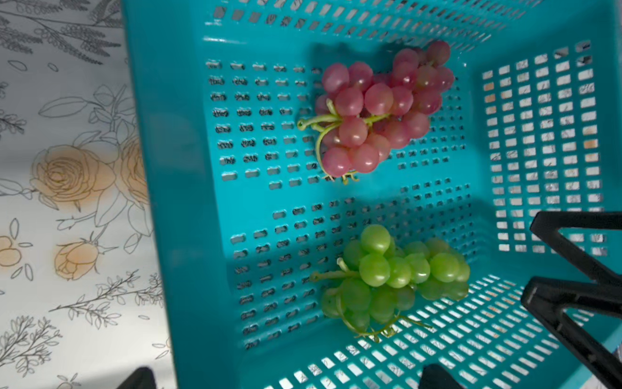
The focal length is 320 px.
[INFO] pixel x=46, y=71 camera depth (centimeters): 14.3
[INFO] camera range to pixel x=416, y=122 (centimeters): 23.3
[INFO] depth excess of pixel x=573, y=176 over pixel x=167, y=352 (centimeters): 12.6
